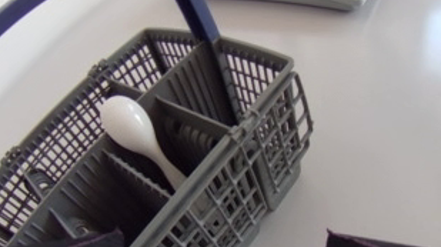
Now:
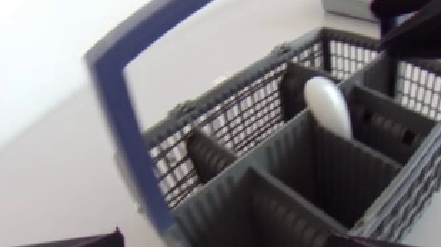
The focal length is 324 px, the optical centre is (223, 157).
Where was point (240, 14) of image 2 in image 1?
[103, 19]
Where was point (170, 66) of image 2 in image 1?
[35, 97]
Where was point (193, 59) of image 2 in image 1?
[55, 84]
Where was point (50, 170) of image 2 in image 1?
out of view
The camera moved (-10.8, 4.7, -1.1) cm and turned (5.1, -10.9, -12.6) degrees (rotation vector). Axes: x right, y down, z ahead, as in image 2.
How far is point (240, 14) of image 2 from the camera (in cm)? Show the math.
Match in image 1: (103, 19)
Lens distortion: too large to triangulate
Depth by eye ≈ 67.8 cm
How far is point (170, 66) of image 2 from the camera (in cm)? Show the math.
Match in image 1: (35, 97)
Lens distortion: too large to triangulate
Depth by eye ≈ 56.5 cm
